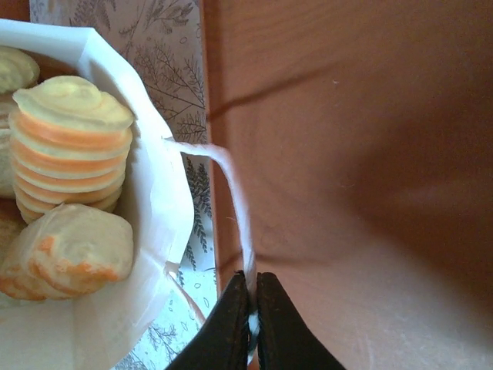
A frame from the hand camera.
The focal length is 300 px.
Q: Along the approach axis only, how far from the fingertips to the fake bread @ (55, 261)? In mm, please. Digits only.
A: 35
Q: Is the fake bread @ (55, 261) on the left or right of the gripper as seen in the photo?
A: left
